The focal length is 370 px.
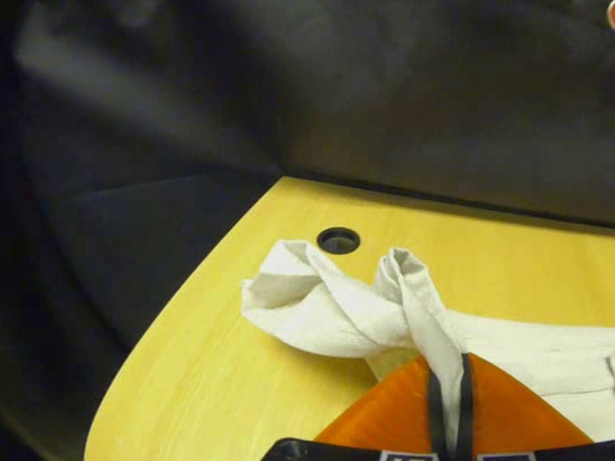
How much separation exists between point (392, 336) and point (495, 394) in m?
0.075

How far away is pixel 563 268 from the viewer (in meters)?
0.364

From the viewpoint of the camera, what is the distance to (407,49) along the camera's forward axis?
1.105 feet

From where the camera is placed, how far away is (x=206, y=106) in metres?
0.459

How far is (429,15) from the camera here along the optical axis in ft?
0.984

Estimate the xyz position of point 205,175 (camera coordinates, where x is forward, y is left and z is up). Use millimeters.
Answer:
(548, 163, 88)

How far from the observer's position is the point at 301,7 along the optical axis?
0.331 metres

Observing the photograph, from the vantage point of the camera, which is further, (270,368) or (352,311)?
(270,368)

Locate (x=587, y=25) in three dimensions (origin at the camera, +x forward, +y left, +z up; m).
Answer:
(0.240, -0.269, 0.252)

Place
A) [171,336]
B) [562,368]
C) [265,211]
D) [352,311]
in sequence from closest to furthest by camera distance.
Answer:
[352,311] < [562,368] < [171,336] < [265,211]

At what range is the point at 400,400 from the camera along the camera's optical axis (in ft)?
0.346

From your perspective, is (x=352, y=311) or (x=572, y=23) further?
(x=572, y=23)

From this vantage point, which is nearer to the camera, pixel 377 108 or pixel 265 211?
pixel 377 108

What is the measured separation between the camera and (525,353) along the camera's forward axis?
0.865ft

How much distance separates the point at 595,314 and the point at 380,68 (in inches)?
15.58

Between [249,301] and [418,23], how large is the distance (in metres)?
0.338

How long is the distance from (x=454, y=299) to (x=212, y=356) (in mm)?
249

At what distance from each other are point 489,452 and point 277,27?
0.437 metres

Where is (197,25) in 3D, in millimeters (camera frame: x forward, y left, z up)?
(371, 164, 264)

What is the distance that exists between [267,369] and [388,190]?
0.332 m

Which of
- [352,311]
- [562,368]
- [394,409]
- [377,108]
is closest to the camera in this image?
[394,409]

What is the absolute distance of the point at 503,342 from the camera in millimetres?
279

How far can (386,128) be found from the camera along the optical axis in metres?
0.420
